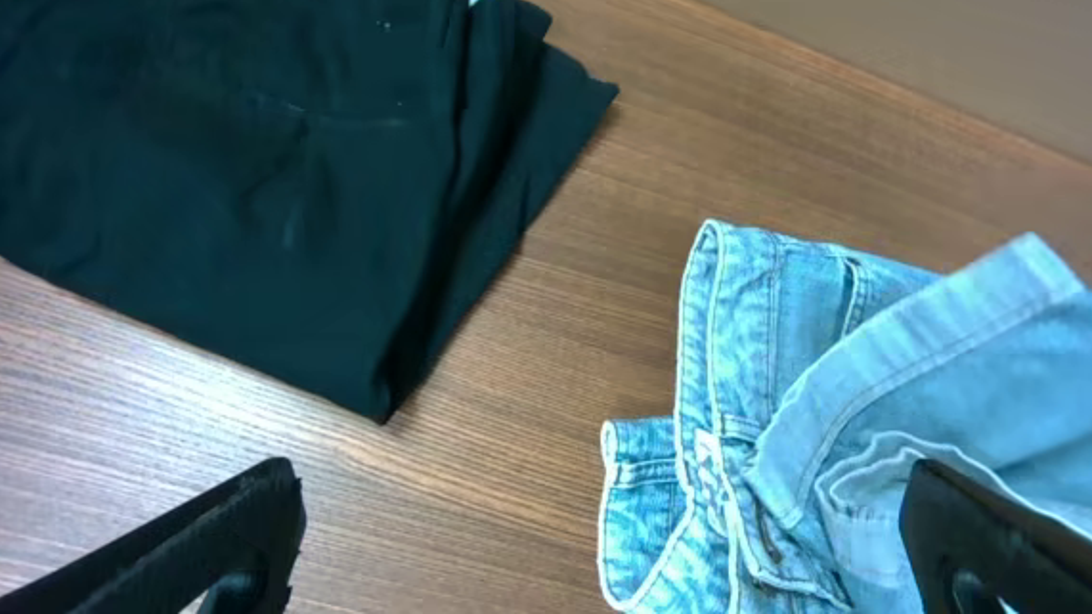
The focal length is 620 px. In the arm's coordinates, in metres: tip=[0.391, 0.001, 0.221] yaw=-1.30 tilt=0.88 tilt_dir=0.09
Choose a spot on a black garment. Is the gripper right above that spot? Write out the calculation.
Black garment: pixel (293, 132)
Going straight down, the gripper lands at: (502, 519)
Gap right in the picture ≈ -0.124 m
Gap up in the picture ≈ 0.182 m
Picture right, in the arm's axes = (cos(yaw), sin(yaw)) = (cos(-1.30), sin(-1.30)) = (0.267, -0.964)
Picture up, in the arm's axes = (-sin(yaw), cos(yaw)) = (0.964, 0.267)
Move = gap right × picture right + gap up × picture up = -0.124 × (0.267, -0.964) + 0.182 × (0.964, 0.267) = (0.142, 0.168) m
Target = tip + move = (0.391, 0.001) + (0.142, 0.168) = (0.533, 0.169) m
Length of the move = √(0.142² + 0.168²) = 0.220 m
Lined up (within 0.02 m)? 0.220 ≥ 0.02, so no
